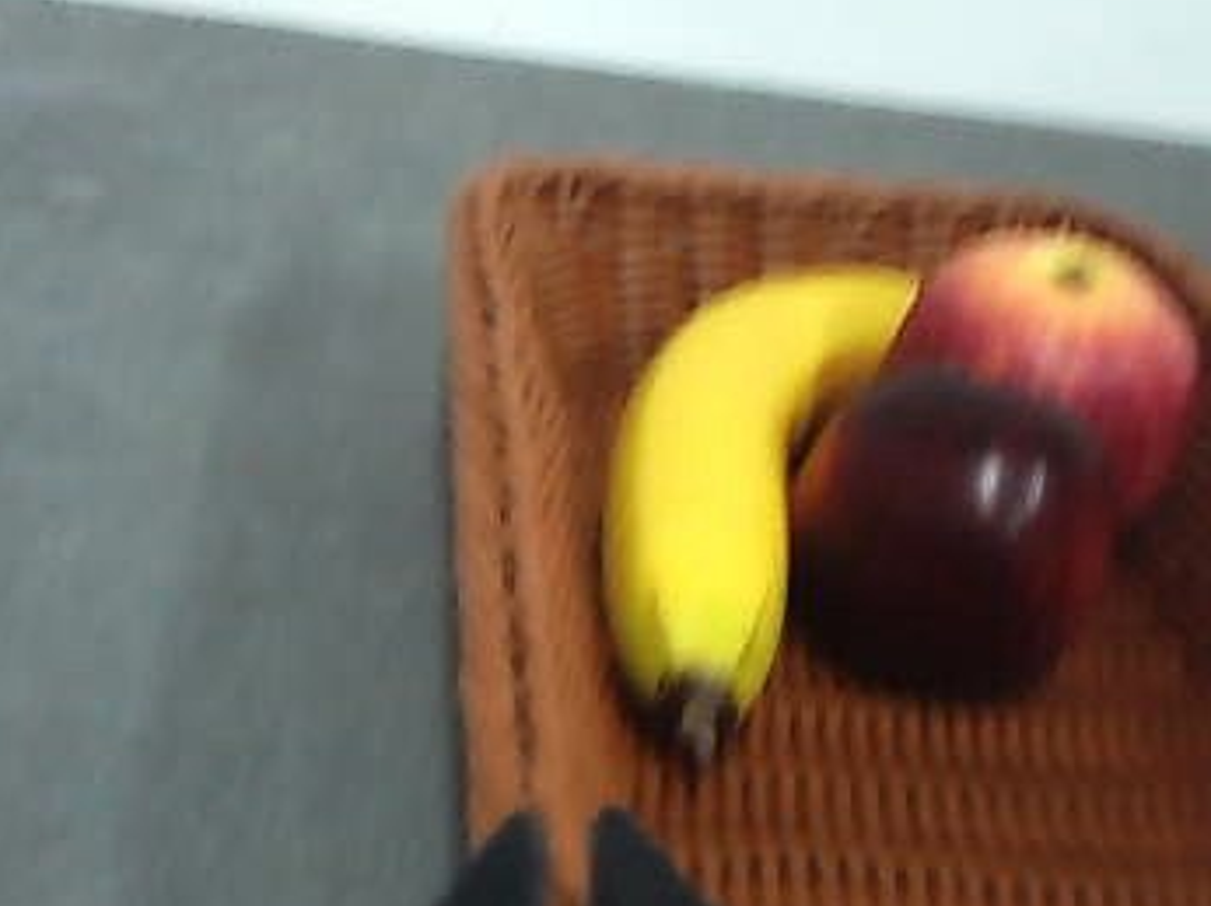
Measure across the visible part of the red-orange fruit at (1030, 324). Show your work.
Real size ≈ 6.6 cm
Edge pixels: (946, 264), (1186, 434)
Size in pixels = sqrt((1186 - 946)^2 + (434 - 264)^2) = 294 px
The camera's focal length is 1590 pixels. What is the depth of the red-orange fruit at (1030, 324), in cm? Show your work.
Distance = focal length * real size / size in pixels = 1590 * 6.6 / 294 = 35.7 cm
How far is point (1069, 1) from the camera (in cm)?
72.6
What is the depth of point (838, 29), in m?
0.73
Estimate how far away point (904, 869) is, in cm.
29.5
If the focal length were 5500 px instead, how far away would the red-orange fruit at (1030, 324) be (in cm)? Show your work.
Distance = focal length * real size / size in pixels = 5500 * 6.6 / 294 = 123.5 cm
